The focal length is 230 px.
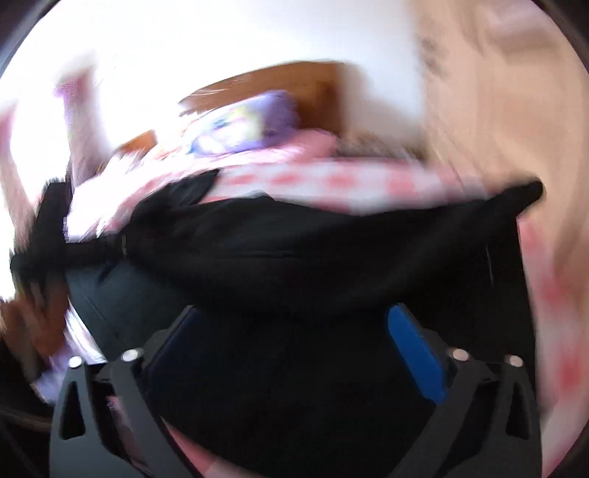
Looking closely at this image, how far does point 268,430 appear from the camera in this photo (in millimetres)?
120

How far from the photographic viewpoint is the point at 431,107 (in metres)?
0.94

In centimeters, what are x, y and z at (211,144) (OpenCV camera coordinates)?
(-53.8, -63.4, 128.5)

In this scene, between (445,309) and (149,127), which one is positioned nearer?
(445,309)

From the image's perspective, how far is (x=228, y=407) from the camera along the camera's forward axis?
0.443 ft

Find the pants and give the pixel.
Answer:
(313, 239)

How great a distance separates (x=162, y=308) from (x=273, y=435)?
0.18 meters

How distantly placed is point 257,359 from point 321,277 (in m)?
0.09

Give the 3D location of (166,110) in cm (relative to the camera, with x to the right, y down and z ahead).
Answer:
(-153.0, -157.8, 202.1)

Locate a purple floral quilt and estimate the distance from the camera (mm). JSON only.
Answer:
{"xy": [250, 121], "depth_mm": 1154}

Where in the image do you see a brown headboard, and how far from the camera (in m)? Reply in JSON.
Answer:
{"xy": [295, 85], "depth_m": 1.409}

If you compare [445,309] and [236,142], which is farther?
[236,142]

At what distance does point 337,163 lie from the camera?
507 mm

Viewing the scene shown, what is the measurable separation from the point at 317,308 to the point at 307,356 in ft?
0.14

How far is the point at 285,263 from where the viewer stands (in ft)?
0.68

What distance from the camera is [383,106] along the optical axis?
1.39 metres

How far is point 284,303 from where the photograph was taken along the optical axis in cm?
19.5

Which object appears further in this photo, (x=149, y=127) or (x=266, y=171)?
(x=149, y=127)

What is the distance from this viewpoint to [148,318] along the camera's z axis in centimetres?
21.0

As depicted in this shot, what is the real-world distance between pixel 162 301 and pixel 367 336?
22.4 cm
